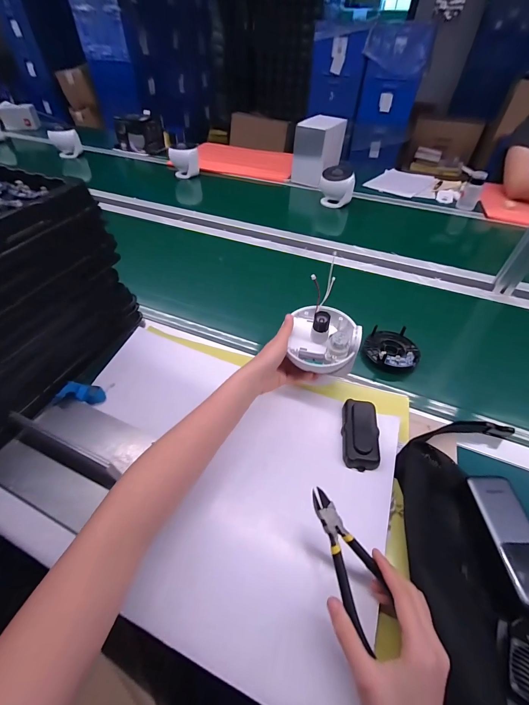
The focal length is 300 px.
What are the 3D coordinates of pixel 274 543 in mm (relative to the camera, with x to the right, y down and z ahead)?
(13, 250, 393)

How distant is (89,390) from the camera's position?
499 mm

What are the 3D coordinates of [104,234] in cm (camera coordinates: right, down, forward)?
(-25.6, -18.8, 48.1)

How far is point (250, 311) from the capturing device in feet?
3.039

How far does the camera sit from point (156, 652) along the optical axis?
460 millimetres

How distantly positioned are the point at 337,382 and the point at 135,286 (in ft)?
1.746

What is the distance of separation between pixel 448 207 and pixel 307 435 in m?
1.112

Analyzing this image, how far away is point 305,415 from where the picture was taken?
19.65 inches

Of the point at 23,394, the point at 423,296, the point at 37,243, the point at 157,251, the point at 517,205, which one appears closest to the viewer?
the point at 37,243

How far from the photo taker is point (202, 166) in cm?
126.2

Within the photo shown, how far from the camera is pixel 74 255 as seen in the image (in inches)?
17.78

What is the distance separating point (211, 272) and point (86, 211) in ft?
1.411

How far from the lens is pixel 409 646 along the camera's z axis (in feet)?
0.839

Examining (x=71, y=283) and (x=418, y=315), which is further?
(x=418, y=315)

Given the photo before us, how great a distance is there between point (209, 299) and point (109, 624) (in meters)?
0.734

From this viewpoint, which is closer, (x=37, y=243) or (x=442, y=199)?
(x=37, y=243)

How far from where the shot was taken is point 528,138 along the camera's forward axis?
3.905ft

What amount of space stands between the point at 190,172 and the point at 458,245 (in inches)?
52.34

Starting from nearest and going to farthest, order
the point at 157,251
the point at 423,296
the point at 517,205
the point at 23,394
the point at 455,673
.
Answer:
the point at 455,673
the point at 23,394
the point at 157,251
the point at 423,296
the point at 517,205

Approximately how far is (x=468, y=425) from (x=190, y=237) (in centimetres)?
74.1

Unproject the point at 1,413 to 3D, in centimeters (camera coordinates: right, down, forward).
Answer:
(-37.2, 8.6, 42.6)

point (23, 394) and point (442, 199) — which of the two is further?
point (442, 199)

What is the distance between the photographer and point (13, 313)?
1.310ft
